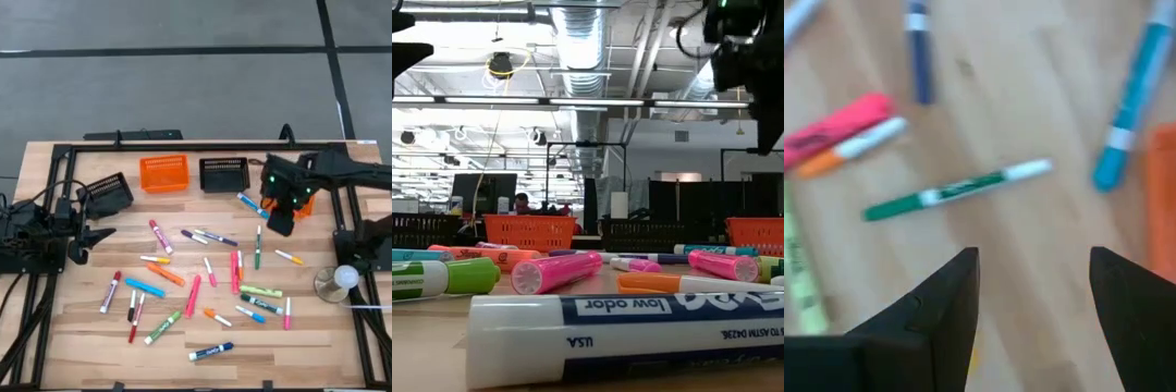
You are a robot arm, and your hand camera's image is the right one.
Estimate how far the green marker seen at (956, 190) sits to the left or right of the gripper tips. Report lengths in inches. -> left: 1.6 in
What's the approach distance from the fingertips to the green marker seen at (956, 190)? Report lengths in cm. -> 13.5 cm
